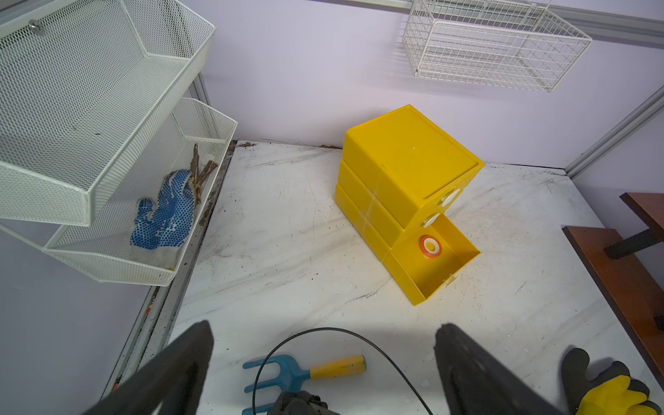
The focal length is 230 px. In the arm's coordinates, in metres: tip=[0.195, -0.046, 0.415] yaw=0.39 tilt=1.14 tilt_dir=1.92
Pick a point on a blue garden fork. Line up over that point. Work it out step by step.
Blue garden fork: at (291, 378)
Where the gripper would land: (304, 386)
Gap right in the image ~ -0.024 m
Gap up in the image ~ 0.011 m
Image right, in the arm's axes = (cos(yaw), sin(yaw)) = (cos(0.39), sin(0.39)) = (0.925, 0.380)
Image up, in the arm's axes = (-sin(yaw), cos(yaw)) = (-0.380, 0.925)
Move = gap right * image right + gap up * image up = -0.024 * (0.925, 0.380) + 0.011 * (-0.380, 0.925) = (-0.026, 0.001) m
Target = tip + move = (0.195, -0.046) + (-0.026, 0.001) = (0.169, -0.045) m
Distance to move = sqrt((-0.026)**2 + 0.001**2) = 0.026 m
Already lined up (within 0.02 m)? 0.026 >= 0.02, so no
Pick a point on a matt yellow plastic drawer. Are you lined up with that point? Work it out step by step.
Matt yellow plastic drawer: at (413, 166)
Where the gripper would land: (304, 386)
Gap right in the image ~ 0.175 m
Gap up in the image ~ 0.294 m
Image right, in the arm's axes = (cos(yaw), sin(yaw)) = (cos(0.39), sin(0.39)) = (0.925, 0.380)
Image up, in the arm's axes = (-sin(yaw), cos(yaw)) = (-0.380, 0.925)
Move = gap right * image right + gap up * image up = 0.175 * (0.925, 0.380) + 0.294 * (-0.380, 0.925) = (0.050, 0.338) m
Target = tip + move = (0.195, -0.046) + (0.050, 0.338) = (0.245, 0.292) m
Distance to move = sqrt(0.050**2 + 0.338**2) = 0.342 m
Lined up (within 0.02 m)? 0.342 >= 0.02, so no
